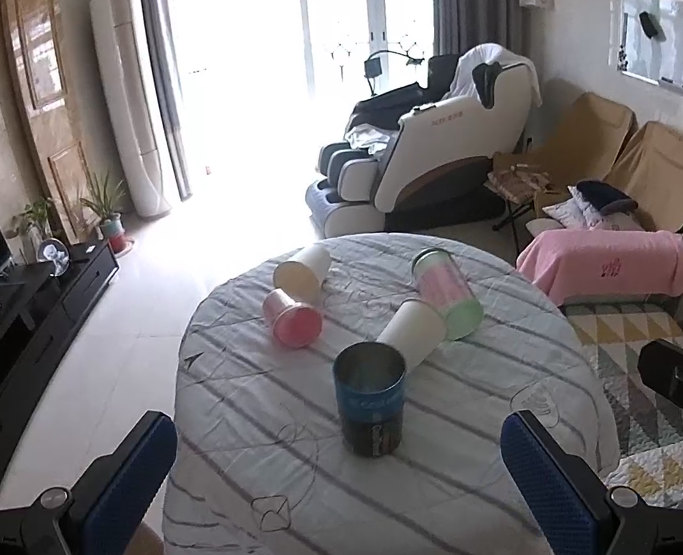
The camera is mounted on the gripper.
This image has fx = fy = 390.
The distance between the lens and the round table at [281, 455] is 15 inches.
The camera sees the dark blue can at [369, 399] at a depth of 13 inches.
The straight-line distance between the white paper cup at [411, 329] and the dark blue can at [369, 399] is 6 inches.
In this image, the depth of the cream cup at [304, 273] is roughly 22 inches.
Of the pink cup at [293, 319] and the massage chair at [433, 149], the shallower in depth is the pink cup.
